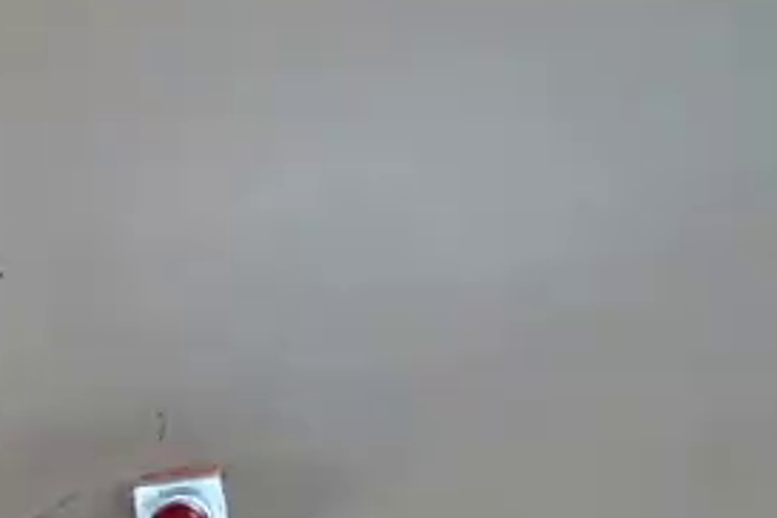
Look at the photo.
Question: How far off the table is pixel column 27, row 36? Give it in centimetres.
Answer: 0.0 cm

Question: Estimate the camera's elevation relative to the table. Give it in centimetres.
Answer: 50.6 cm

